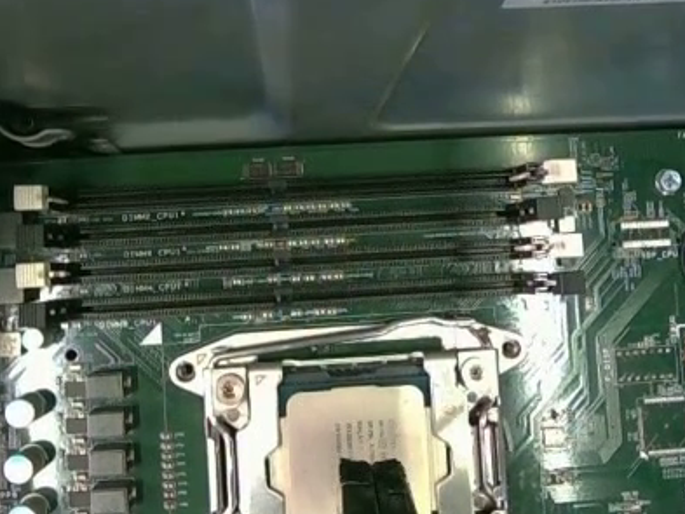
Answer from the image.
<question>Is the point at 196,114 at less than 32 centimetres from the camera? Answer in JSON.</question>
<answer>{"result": true}</answer>
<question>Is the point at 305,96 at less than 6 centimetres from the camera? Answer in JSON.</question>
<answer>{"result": false}</answer>
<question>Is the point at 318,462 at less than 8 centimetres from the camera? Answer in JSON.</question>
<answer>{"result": false}</answer>
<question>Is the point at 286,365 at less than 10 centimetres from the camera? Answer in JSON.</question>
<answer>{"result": false}</answer>
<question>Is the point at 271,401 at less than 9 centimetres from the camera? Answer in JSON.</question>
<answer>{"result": false}</answer>
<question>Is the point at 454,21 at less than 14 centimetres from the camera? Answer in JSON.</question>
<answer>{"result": true}</answer>
